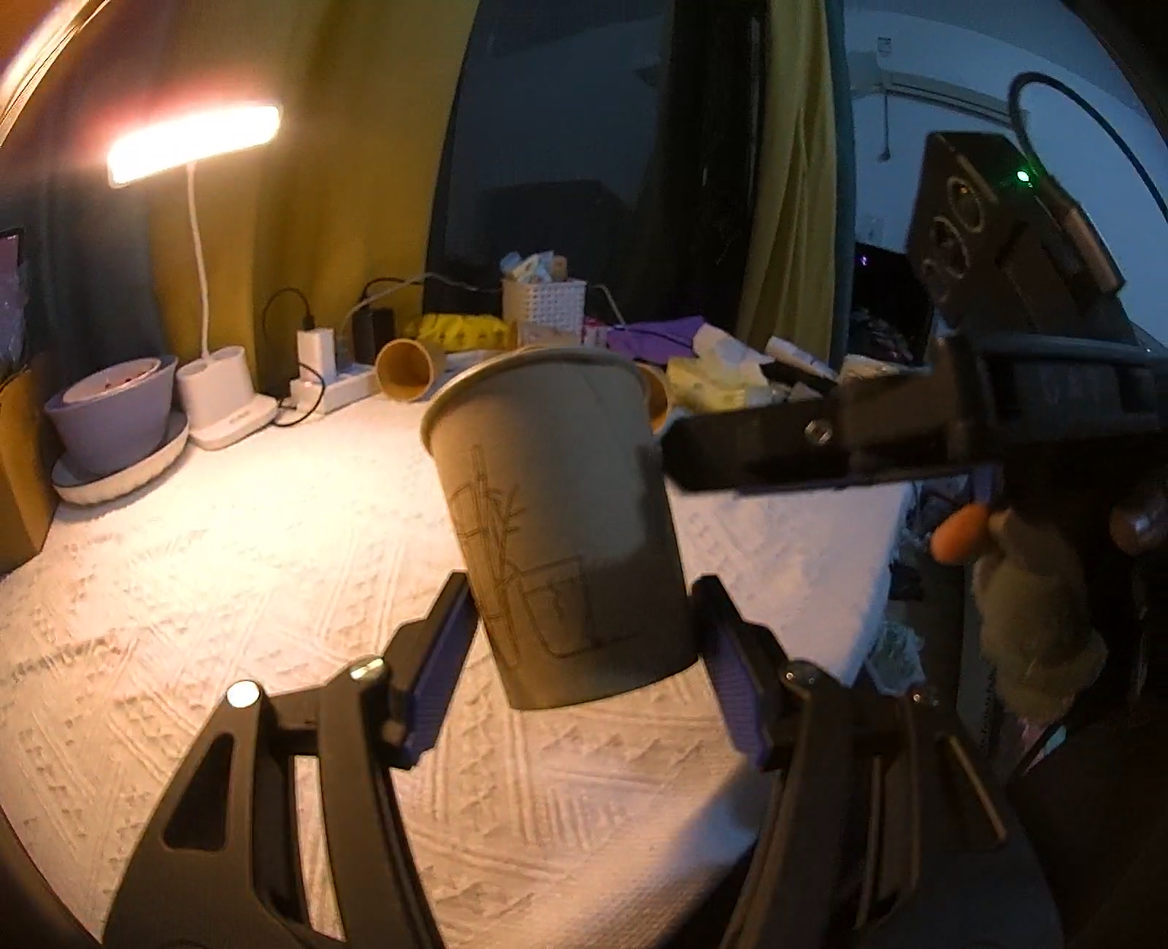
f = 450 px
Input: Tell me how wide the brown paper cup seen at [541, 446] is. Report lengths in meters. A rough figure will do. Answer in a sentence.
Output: From the image, the width of the brown paper cup seen at [541, 446] is estimated at 0.05 m.
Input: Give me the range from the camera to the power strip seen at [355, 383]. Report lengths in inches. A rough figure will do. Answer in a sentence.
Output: The power strip seen at [355, 383] is at a depth of 18 in.
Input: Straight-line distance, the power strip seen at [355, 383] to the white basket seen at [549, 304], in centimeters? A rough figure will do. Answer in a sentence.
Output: From the power strip seen at [355, 383] to the white basket seen at [549, 304] it is 29 cm.
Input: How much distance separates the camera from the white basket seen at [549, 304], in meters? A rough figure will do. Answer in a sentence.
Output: The z-distance from the camera to the white basket seen at [549, 304] is 0.59 m.
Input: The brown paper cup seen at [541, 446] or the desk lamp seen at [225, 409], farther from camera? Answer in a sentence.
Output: From the camera's viewpoint, the farther of the brown paper cup seen at [541, 446] and the desk lamp seen at [225, 409] is the desk lamp.
